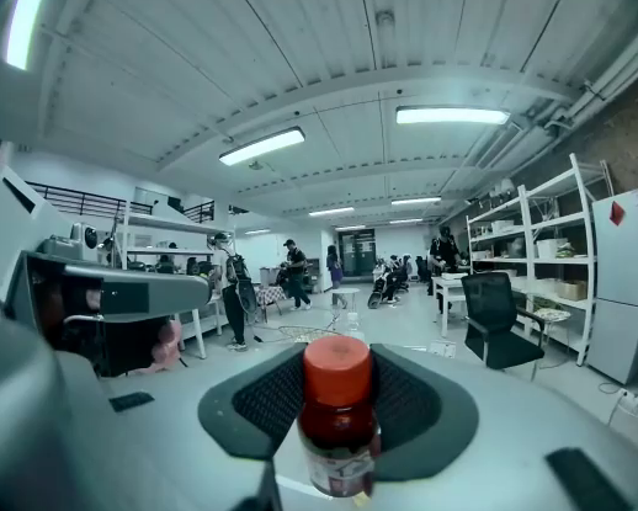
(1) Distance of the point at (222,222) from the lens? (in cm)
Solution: 406.7 cm
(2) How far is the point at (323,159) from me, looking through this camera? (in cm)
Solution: 304.3 cm
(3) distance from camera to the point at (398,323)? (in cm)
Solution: 299.8 cm
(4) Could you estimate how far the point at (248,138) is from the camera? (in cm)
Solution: 232.3 cm
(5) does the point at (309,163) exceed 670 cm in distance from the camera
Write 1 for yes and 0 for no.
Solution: 0
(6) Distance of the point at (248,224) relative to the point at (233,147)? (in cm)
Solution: 387.4 cm
